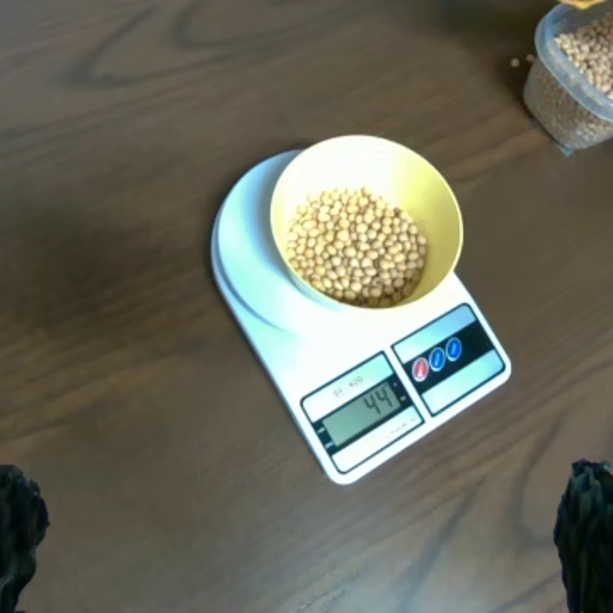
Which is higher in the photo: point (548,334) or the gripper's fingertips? Point (548,334)
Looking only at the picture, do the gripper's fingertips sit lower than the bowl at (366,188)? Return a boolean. True
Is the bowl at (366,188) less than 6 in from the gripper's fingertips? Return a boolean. False
